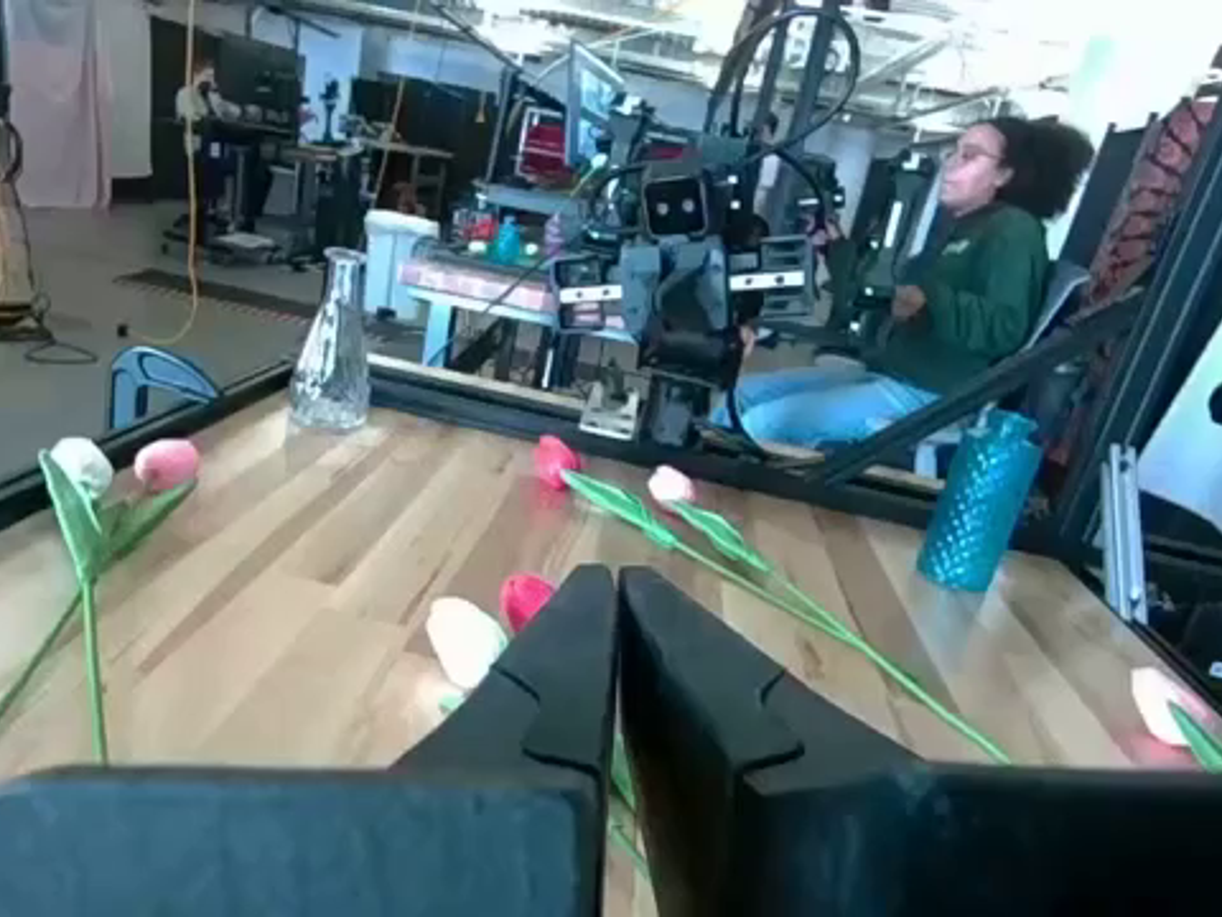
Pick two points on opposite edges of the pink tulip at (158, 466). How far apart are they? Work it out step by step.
Actual span ≈ 3.9 cm
Edges: (135, 474), (197, 453)
Span in pixels = sqrt((197 - 135)^2 + (474 - 453)^2) = 65 px
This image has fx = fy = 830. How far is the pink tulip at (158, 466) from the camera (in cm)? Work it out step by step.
Depth = focal length * actual span / span in pixels = 830 * 3.9 / 65 = 49.8 cm
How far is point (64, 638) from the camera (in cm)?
37.8
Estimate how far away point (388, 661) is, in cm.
41.0
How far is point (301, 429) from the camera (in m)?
0.688
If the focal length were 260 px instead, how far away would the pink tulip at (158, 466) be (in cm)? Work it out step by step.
Depth = focal length * actual span / span in pixels = 260 * 3.9 / 65 = 15.6 cm
